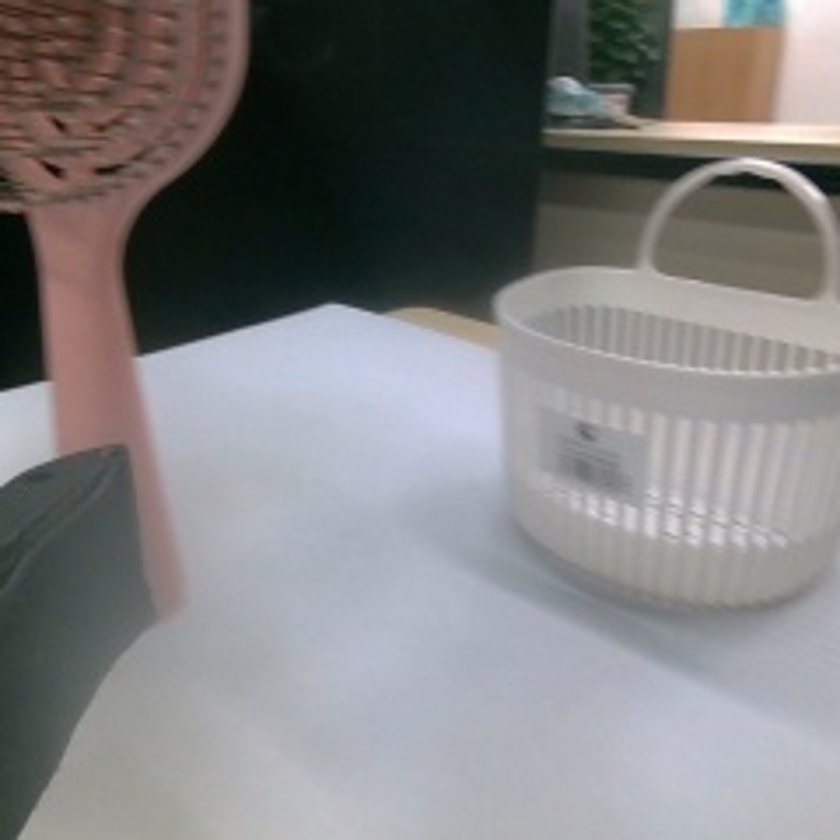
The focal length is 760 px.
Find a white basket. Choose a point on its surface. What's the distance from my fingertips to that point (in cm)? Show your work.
Where the fingertips would meet: at (496, 462), depth ~ 11.2 cm
White basket: at (698, 393), depth ~ 25.3 cm
Forward = object depth - fingertip depth = 25.3 - 11.2 = 14.1 cm
Right of the fingertips ~ 7.8 cm
Down from the fingertips ~ -1.5 cm
Distance = sqrt(forward**2 + right**2 + down**2) = sqrt(14.1**2 + 7.8**2 + (-1.5)**2) = 16.2 cm
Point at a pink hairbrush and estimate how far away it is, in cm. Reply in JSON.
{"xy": [78, 92], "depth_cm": 16.9}
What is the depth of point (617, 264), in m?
1.59
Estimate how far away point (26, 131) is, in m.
0.17
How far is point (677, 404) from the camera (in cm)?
25.7
